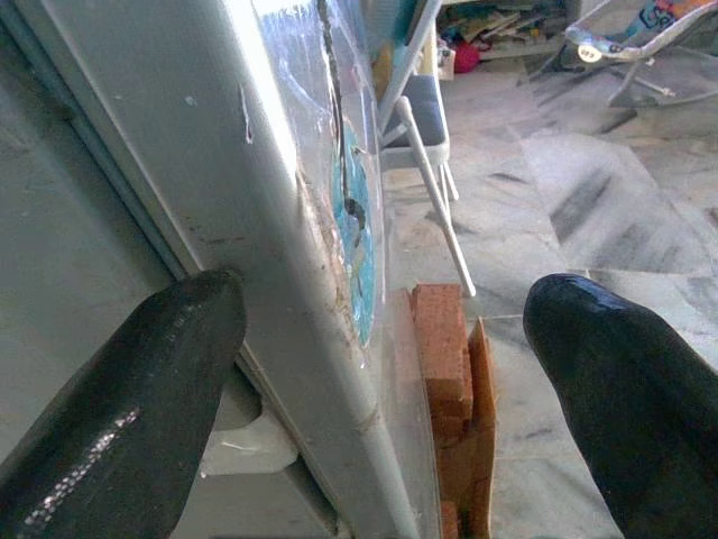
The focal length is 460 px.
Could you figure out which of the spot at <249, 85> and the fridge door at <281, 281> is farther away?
the fridge door at <281, 281>
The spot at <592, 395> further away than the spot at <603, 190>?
no
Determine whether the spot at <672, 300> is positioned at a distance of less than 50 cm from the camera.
no
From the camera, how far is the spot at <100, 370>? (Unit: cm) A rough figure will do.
6 cm
